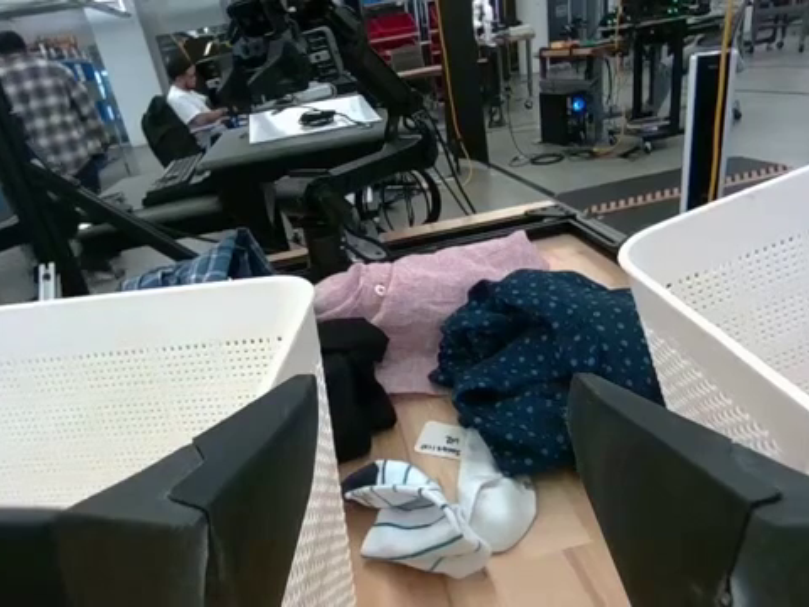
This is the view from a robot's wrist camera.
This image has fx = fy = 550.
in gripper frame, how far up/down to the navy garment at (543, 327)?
11.1 cm down
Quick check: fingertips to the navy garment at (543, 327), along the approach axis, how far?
30.3 cm
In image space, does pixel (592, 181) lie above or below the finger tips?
Above
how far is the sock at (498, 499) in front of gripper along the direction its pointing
21.1 cm
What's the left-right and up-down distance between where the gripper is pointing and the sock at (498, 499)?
6.3 cm to the right, 20.2 cm down
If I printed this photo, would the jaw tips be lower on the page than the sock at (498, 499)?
No
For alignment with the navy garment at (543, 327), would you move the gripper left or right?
Right
